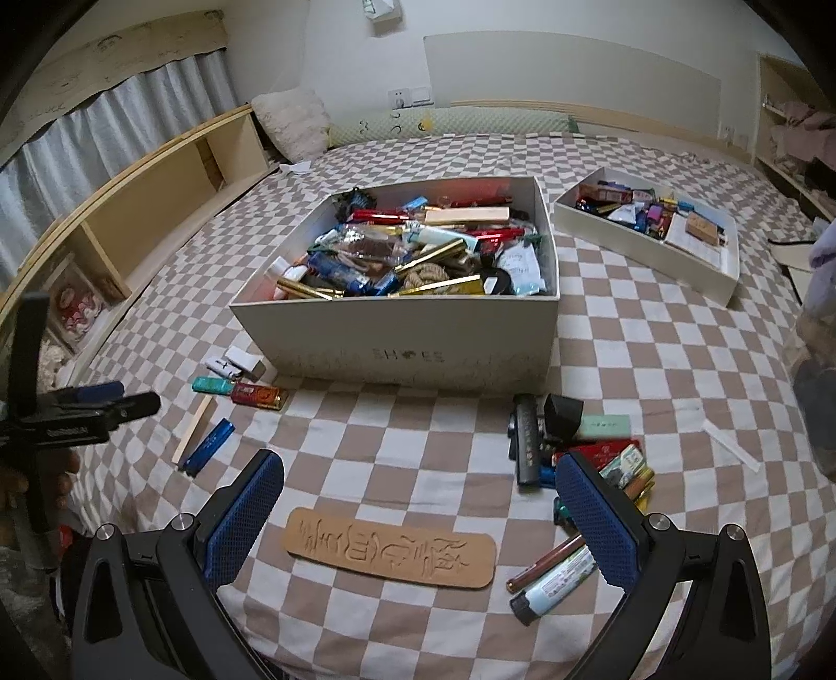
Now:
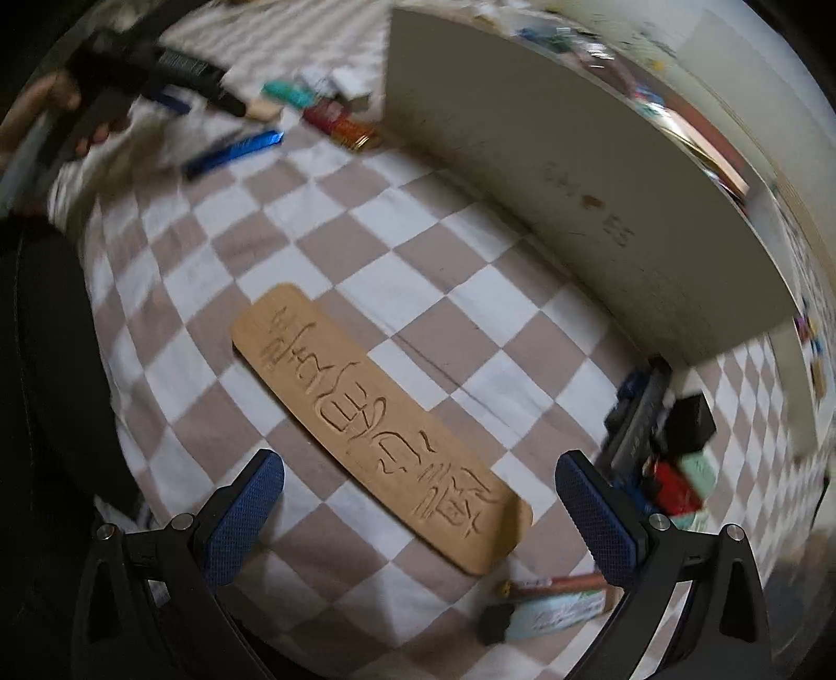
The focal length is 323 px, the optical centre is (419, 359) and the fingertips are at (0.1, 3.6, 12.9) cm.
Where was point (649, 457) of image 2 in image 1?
[552, 452]
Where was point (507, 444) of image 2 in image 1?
[454, 513]
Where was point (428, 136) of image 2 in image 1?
[308, 371]
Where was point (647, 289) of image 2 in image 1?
[474, 369]
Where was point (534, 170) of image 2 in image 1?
[371, 357]
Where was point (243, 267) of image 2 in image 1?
[266, 512]
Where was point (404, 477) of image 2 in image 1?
[407, 562]
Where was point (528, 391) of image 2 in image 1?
[448, 479]
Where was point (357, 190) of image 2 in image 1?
[295, 435]
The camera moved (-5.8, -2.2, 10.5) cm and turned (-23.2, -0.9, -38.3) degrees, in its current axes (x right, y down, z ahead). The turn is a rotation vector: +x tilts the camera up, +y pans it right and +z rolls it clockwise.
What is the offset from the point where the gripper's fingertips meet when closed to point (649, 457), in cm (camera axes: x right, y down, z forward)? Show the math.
Match in image 1: (552, 452)
Lens distortion: too large to triangulate
Depth ≈ 13.9 cm
Right of the camera ≈ 12.7 cm
Down from the camera ≈ 5.4 cm
From the fingertips = (right, down, depth) - fingertips = (12.7, 5.4, 13.9) - (0.1, 3.6, 12.9) = (12.6, 1.8, 1.0) cm
Between the fingers? no
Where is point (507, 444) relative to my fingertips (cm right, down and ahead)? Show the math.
Match in image 1: (454, 513)
Lens distortion: too large to triangulate
Depth ≈ 14.2 cm
Right of the camera ≈ 4.0 cm
Down from the camera ≈ 4.0 cm
From the fingertips = (right, down, depth) - fingertips = (4.0, 4.0, 14.2) - (0.1, 3.6, 12.9) = (3.9, 0.4, 1.3) cm
Between the fingers? maybe
